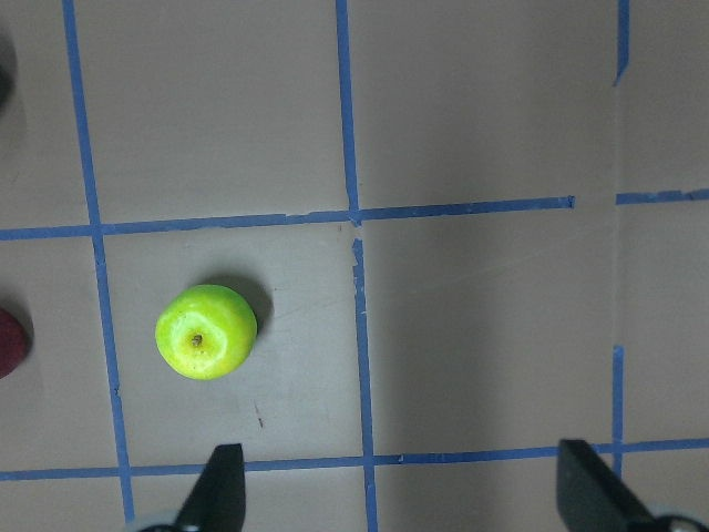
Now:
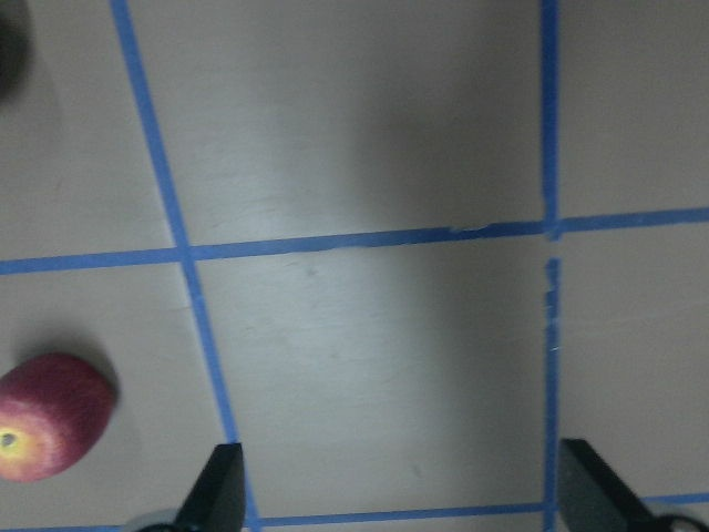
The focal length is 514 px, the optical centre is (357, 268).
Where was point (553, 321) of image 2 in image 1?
[359, 290]
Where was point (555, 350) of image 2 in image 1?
[363, 314]
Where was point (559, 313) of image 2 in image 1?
[364, 283]
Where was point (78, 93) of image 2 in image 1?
[38, 116]
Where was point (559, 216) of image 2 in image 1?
[360, 207]
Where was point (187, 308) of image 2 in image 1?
[93, 271]
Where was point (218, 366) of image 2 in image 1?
[111, 320]
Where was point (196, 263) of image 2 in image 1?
[103, 237]
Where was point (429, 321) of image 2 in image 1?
[271, 288]
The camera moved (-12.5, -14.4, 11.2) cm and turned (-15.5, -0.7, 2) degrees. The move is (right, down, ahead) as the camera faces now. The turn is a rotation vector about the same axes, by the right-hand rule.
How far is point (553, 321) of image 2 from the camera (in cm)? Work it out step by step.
Match in image 1: (359, 290)
Lens distortion: small
Corrected for the turn = (359, 290) rotated by (15.5, 0.7, -2) degrees = (364, 149)
Shift in x = 364 − 553 = -189 px
Pixels from centre = 364 − 357 = 7 px
Depth = (focal length × move right − pixels from centre × move ahead) / shift = (514 × (-12.5) − 7 × 11.2) / (-189) = (-6425 − 78.4) / (-189) = -6503.4 / (-189) = 34.4 cm
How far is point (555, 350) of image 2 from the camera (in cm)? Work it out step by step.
Match in image 1: (363, 314)
Lens distortion: small
Corrected for the turn = (363, 314) rotated by (15.5, 0.7, -2) degrees = (369, 173)
Shift in x = 369 − 555 = -186 px
Pixels from centre = 369 − 357 = 12 px
Depth = (focal length × move right − pixels from centre × move ahead) / shift = (514 × (-12.5) − 12 × 11.2) / (-186) = (-6425 − 134.4) / (-186) = -6559.4 / (-186) = 35.3 cm
